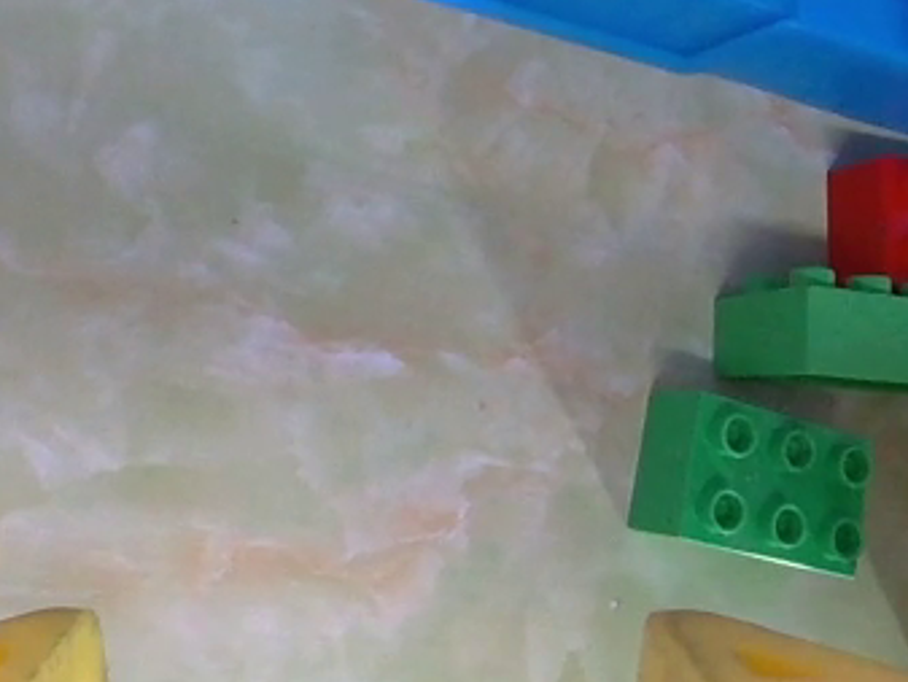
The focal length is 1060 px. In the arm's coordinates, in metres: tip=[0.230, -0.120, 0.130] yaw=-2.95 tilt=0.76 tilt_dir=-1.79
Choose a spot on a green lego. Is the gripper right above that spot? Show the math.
Green lego: pixel (731, 475)
Spot straight below the gripper: (155, 516)
Gap right in the image ≈ 0.120 m
Gap up in the image ≈ 0.009 m
Image right, in the arm's axes = (cos(yaw), sin(yaw)) = (cos(-2.95), sin(-2.95)) = (-0.982, -0.190)
Image up, in the arm's axes = (-sin(yaw), cos(yaw)) = (0.190, -0.982)
Move = gap right * image right + gap up * image up = 0.120 * (-0.982, -0.190) + 0.009 * (0.190, -0.982) = (-0.116, -0.032) m
Goal = tip + move = (0.230, -0.120) + (-0.116, -0.032) = (0.114, -0.152) m
Length of the move = sqrt((-0.116)^2 + (-0.032)^2) = 0.120 m
Lined up (within 0.02 m)? 0.120 >= 0.02, so no
